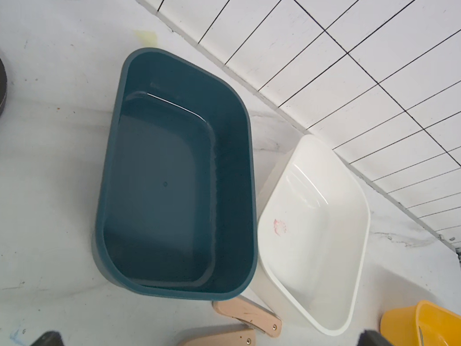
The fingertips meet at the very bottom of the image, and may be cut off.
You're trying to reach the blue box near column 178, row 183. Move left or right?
For the blue box near column 178, row 183, it's left.
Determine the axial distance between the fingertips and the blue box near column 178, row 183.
Roughly 10.1 in.
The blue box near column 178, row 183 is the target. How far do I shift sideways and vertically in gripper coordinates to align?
It's 1.2 in to the left and 3.4 in down.
